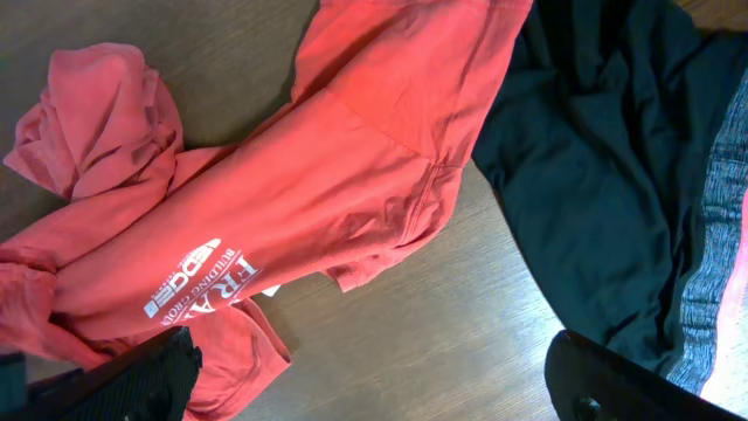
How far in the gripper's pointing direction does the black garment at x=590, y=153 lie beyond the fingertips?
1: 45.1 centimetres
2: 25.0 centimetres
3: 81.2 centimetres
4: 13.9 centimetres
2
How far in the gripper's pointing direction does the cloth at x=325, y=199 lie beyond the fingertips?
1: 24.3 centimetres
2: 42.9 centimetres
1
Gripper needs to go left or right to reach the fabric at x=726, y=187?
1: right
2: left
1
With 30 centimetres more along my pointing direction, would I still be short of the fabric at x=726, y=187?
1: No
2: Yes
1
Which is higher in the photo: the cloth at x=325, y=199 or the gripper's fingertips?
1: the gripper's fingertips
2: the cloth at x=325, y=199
2
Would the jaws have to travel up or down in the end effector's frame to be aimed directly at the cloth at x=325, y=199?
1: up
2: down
2
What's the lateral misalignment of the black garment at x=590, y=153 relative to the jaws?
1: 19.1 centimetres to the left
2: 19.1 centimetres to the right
2
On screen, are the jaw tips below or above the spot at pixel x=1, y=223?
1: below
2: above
1
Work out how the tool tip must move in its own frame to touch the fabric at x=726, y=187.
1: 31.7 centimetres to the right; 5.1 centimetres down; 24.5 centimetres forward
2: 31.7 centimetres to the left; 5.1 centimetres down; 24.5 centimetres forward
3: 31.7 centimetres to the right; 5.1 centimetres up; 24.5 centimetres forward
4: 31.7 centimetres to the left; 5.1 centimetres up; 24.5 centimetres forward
1
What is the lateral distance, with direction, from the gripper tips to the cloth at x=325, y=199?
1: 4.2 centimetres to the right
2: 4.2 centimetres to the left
2
